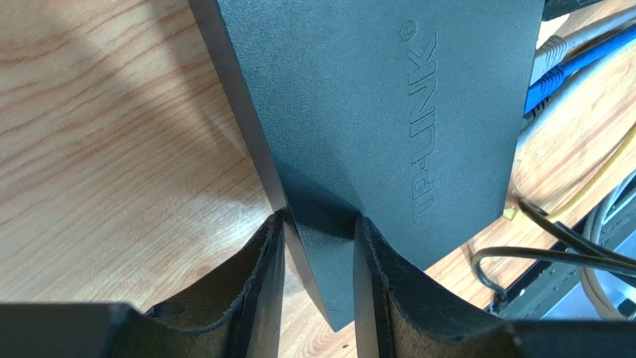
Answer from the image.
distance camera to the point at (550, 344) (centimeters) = 3.2
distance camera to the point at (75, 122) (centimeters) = 10.5
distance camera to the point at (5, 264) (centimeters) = 11.7
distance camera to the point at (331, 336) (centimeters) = 24.8
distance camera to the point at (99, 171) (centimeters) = 11.6
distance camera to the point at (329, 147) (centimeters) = 12.0
